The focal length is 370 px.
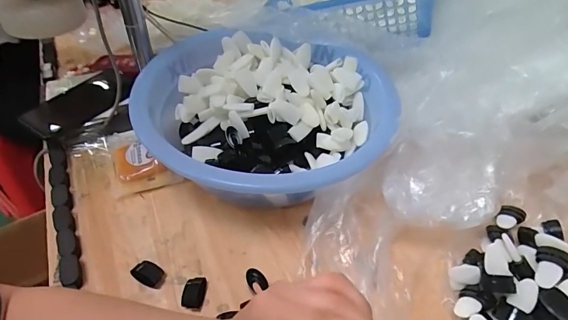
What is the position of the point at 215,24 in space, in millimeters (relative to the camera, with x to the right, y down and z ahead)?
(-113, -225, 615)

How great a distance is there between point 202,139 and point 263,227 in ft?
0.538

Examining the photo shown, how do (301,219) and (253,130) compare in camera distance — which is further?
(253,130)

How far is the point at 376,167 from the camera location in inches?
18.16

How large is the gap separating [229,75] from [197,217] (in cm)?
22.7

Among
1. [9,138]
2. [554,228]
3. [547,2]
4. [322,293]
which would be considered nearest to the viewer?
[322,293]

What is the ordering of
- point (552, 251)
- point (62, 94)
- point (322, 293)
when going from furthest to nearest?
point (62, 94) > point (552, 251) > point (322, 293)

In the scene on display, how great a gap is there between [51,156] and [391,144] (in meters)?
0.462

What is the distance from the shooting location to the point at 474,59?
543 millimetres

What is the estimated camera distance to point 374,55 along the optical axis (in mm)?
576

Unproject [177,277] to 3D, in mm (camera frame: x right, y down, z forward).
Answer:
(-121, 134, 421)

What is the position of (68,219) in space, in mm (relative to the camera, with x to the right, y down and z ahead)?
(-266, 74, 456)

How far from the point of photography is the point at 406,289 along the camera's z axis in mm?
411

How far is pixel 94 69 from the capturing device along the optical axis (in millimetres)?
674

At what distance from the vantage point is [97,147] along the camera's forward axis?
55.8 centimetres

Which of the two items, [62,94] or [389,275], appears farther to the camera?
[62,94]

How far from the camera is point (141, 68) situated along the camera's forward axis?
1.868 feet

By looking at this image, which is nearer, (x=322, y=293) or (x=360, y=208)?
(x=322, y=293)

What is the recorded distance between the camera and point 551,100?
1.653ft

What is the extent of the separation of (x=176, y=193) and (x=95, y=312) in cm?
20.7

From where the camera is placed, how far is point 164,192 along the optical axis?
510mm

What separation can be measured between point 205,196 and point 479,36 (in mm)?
456

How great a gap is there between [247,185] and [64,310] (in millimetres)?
197
